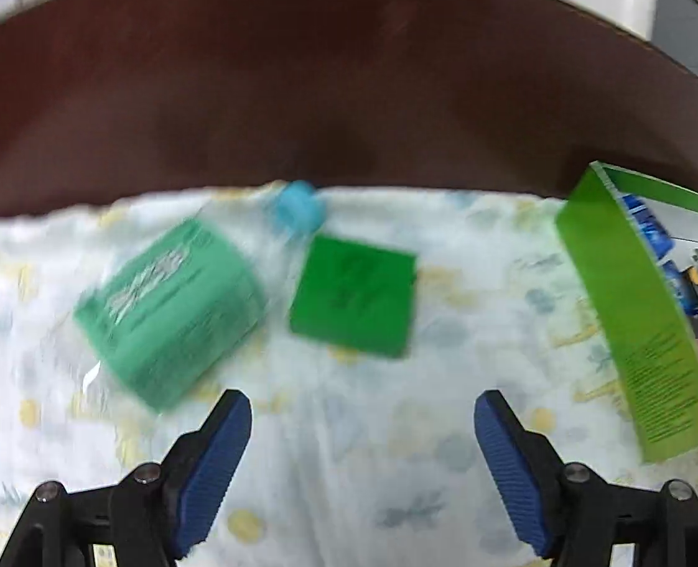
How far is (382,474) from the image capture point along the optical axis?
0.16m

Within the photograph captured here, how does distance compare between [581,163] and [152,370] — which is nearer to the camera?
[152,370]

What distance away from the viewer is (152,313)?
0.433ft

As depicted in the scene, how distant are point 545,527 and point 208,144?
21.3 cm

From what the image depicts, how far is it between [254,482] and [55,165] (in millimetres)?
204

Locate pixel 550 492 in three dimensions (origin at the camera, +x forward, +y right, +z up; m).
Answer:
(0.063, 0.042, -0.044)

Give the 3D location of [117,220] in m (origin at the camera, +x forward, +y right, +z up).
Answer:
(0.193, -0.137, 0.038)

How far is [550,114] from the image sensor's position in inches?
7.92

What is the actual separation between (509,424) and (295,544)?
110 mm

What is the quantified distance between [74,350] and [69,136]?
0.12 meters

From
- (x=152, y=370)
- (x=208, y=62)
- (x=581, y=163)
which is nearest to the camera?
(x=152, y=370)

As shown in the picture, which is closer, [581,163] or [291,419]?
[291,419]

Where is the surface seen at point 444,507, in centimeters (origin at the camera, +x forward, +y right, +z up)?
(15.1, 4.3, -10.4)

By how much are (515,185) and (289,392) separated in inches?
8.11

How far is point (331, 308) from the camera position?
7.16 inches

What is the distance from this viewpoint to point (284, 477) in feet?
0.50

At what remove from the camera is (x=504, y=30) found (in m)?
0.15

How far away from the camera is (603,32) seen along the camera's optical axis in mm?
150

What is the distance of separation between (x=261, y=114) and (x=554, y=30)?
16.7 centimetres

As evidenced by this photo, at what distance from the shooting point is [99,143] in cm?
16.6

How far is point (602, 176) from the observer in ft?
0.70

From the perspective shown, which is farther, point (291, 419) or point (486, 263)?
point (486, 263)

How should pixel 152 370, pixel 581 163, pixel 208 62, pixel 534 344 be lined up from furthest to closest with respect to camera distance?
pixel 581 163
pixel 534 344
pixel 208 62
pixel 152 370
